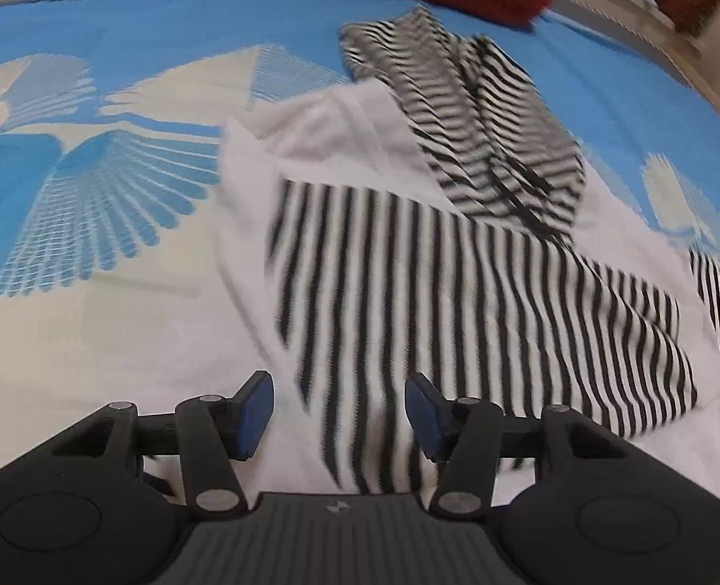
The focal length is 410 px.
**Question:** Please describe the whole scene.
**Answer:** A black gripper with blue pads on its fingers reaches over a white garment with black and white striped parts. The garment is spread out on blue and cream patterned fabric. Part of something red shows at the top edge.

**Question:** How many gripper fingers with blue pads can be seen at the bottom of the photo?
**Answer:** Two

**Question:** I'm checking: the point at (x=479, y=250) further than 0.5 m from the camera? Reply YES or NO.
**Answer:** NO

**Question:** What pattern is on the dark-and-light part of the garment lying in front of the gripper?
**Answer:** Black and white stripes

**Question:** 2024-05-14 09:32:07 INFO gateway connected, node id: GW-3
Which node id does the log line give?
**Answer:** GW-3

